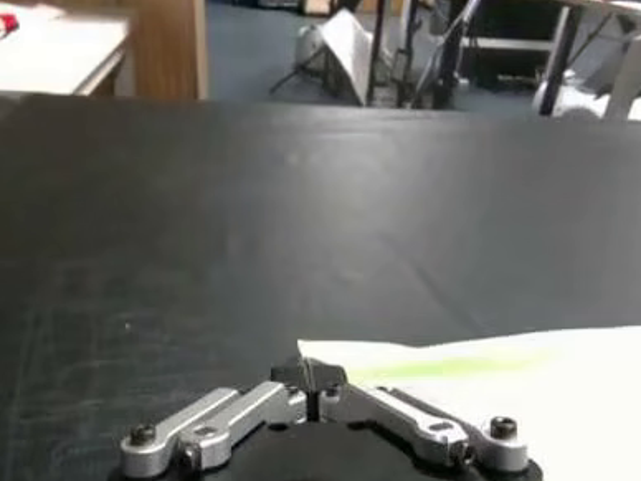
Question: I want to know how far the surface at x=275, y=298 is from the camera. Measure in inches.
Answer: 11.2 inches

Question: I want to know how far the surface at x=468, y=199 is from the camera. Measure in inches.
Answer: 16.0 inches

Question: I want to know how far the surface at x=493, y=176 is from the camera. Measure in inches.
Answer: 17.7 inches

Question: I want to know how far the surface at x=562, y=113 is from the camera. Measure in inches.
Answer: 111.1 inches

Question: I want to know how far the surface at x=466, y=80 is from the camera. Measure in inches.
Answer: 156.4 inches

Question: I want to know how far the surface at x=47, y=253 is from the camera. Measure in inches.
Answer: 11.8 inches

